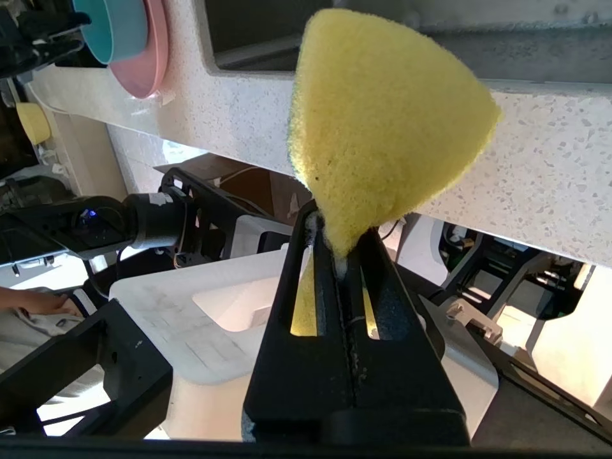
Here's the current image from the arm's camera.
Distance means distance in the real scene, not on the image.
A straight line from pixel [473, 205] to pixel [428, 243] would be 34.4 inches long.
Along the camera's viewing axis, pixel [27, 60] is 18.3 inches out.
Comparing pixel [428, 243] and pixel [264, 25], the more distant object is pixel [428, 243].
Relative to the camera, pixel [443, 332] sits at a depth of 15.7 inches.
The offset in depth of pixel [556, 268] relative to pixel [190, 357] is 29.5 inches.
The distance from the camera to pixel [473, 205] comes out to 11.6 inches.
